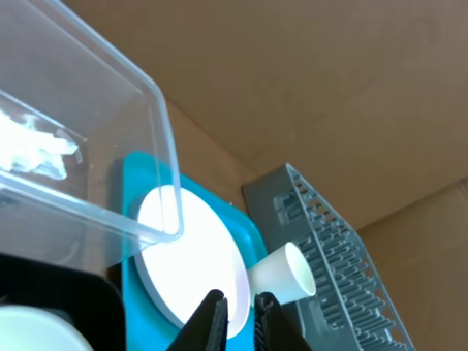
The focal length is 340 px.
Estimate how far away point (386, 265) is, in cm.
119.8
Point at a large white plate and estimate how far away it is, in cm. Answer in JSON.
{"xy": [193, 264], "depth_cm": 39.2}
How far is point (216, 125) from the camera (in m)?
0.663
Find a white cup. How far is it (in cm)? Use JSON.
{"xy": [280, 275], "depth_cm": 42.8}
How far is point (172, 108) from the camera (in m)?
0.590
